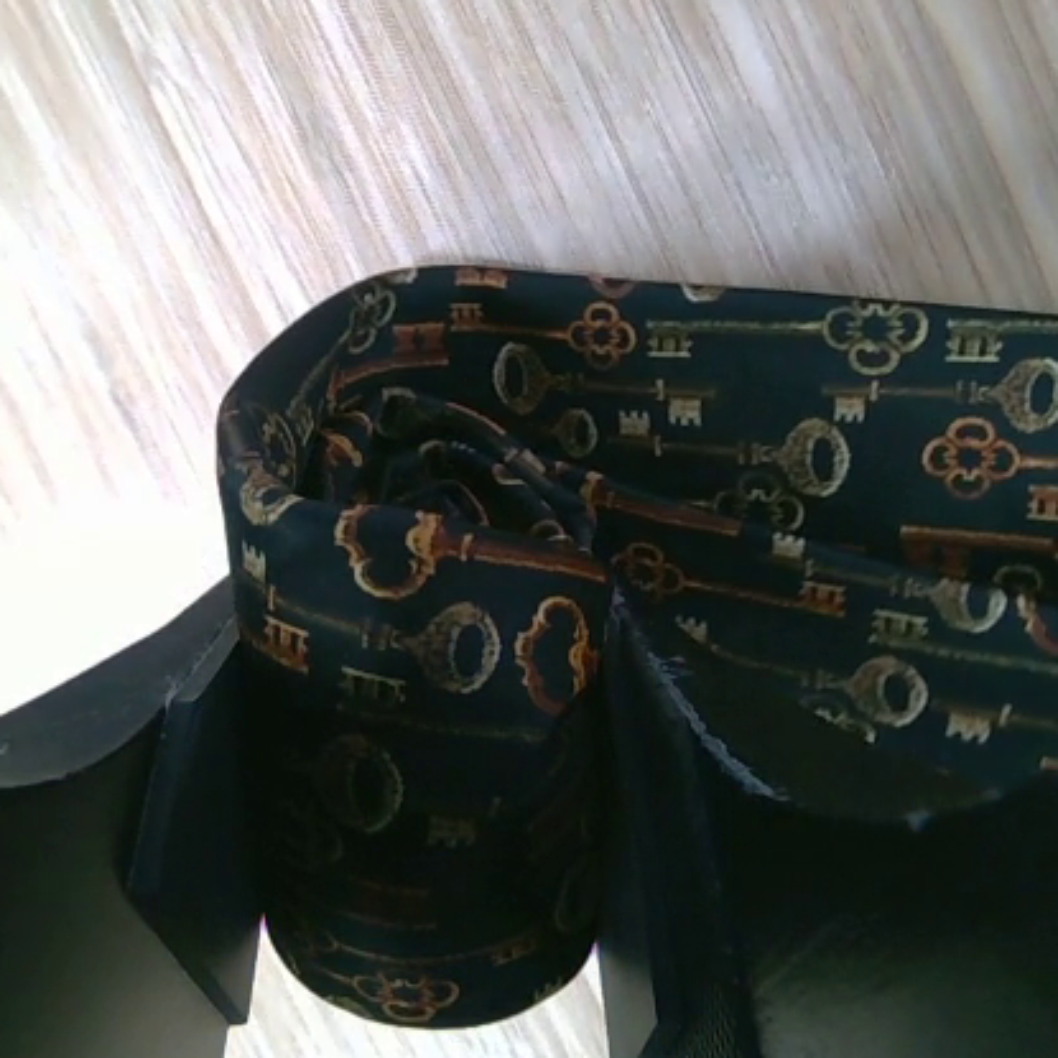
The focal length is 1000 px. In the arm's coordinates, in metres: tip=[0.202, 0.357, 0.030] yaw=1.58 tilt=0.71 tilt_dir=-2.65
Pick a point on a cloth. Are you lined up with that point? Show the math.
Cloth: at (964, 529)
Going straight down, the gripper lands at: (474, 546)
Error right in the picture ≈ 0.070 m
Error up in the picture ≈ 0.016 m
Picture right, in the arm's axes = (cos(yaw), sin(yaw)) = (cos(1.58), sin(1.58)) = (-0.009, 1.000)
Picture up, in the arm's axes = (-sin(yaw), cos(yaw)) = (-1.000, -0.009)
Move = error right × picture right + error up × picture up = 0.070 × (-0.009, 1.000) + 0.016 × (-1.000, -0.009) = (-0.017, 0.070) m
Goal = tip + move = (0.202, 0.357) + (-0.017, 0.070) = (0.185, 0.427) m
Length of the move = √((-0.017)² + 0.070²) = 0.072 m
Lined up (within 0.02 m)? 0.072 ≥ 0.02, so no
